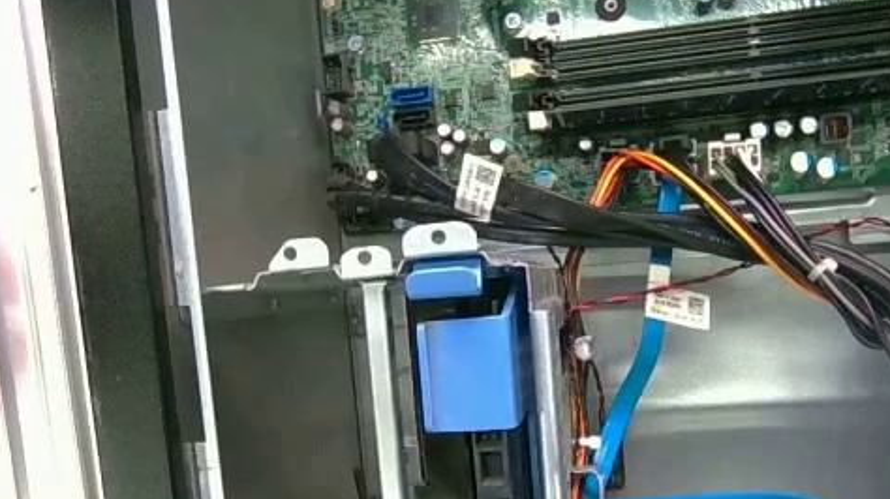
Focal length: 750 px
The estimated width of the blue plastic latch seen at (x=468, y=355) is 2.3 centimeters.
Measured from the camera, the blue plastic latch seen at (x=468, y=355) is 17.1 centimeters away.
